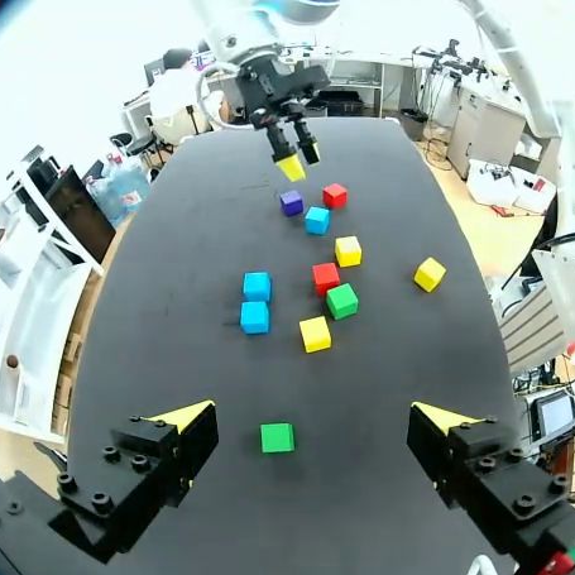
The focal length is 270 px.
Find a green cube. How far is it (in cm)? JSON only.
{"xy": [343, 302], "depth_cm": 32.6}
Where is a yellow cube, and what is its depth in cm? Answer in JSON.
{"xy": [315, 331], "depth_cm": 31.2}
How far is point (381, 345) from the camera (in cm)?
32.8
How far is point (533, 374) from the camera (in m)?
0.790
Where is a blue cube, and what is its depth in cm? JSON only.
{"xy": [253, 310], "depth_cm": 33.0}
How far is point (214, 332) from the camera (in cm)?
34.8
